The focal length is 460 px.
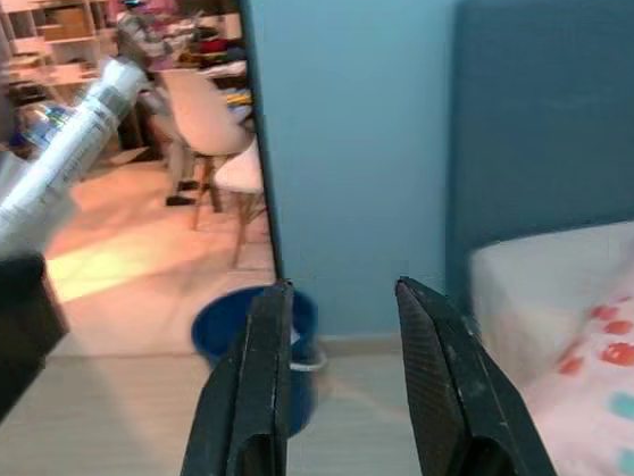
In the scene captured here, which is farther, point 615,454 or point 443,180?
point 443,180

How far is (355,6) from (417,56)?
16.3 cm

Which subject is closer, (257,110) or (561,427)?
(561,427)

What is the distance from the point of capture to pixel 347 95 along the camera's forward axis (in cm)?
100.3

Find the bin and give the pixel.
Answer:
(230, 333)

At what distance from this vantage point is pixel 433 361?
0.268 ft

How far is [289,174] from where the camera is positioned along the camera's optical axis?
109.3 centimetres

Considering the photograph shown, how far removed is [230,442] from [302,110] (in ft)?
3.30

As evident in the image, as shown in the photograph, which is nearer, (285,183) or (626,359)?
(626,359)

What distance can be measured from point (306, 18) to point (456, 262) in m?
0.62

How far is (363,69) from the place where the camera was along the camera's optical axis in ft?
3.21

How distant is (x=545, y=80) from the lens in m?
0.89

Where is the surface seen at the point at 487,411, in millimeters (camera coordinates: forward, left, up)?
(72, -26, -27)

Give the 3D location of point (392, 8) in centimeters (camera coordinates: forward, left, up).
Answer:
(92.5, -15.1, 46.0)

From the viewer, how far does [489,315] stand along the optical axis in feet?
2.79

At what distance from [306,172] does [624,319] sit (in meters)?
0.74

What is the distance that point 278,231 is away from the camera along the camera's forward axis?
1.17m

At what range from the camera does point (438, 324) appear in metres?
0.09
